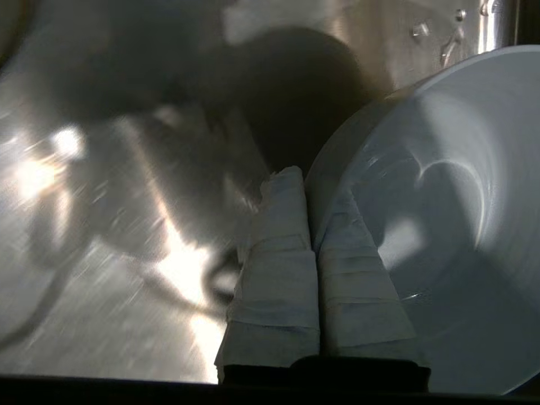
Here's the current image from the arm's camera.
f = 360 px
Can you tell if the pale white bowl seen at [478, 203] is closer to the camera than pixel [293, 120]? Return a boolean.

True

